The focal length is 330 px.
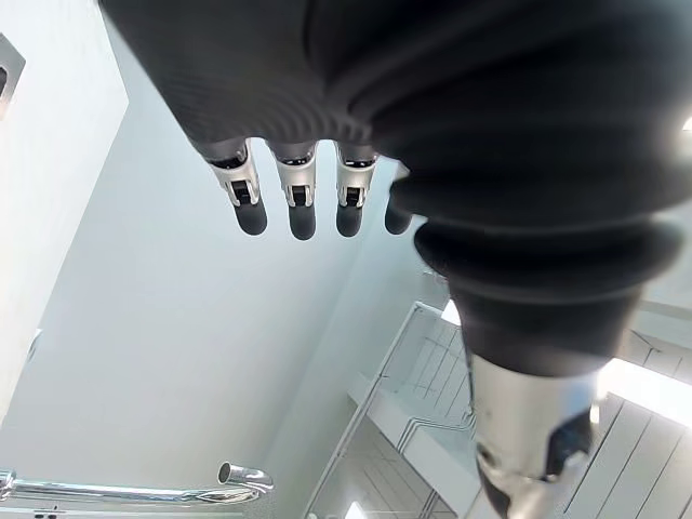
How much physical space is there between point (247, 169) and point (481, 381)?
4.37 inches

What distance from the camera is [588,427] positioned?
0.244ft

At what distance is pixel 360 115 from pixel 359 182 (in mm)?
92

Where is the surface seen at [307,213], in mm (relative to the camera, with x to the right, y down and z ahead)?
(-28, -31, 186)

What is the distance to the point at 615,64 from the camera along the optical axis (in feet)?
0.156

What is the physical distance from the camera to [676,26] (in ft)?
0.155

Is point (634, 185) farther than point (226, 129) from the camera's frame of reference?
No

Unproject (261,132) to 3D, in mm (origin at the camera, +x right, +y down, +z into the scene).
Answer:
(-26, -37, 88)

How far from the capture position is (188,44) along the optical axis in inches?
2.55

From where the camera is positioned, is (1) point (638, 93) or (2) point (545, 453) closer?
(1) point (638, 93)

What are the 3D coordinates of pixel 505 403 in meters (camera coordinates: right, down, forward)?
(0.033, 0.030, 0.072)

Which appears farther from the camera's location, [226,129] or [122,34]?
[226,129]

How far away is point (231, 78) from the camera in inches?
2.81

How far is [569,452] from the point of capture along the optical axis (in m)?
0.075

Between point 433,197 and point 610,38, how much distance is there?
0.034m

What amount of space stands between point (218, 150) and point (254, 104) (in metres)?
0.031

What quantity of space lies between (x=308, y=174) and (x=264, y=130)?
6.6 cm

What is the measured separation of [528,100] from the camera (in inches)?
2.01

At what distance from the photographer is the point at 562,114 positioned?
0.166 feet

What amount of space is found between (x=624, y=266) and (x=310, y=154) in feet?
0.351

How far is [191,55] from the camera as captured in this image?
6.7 cm
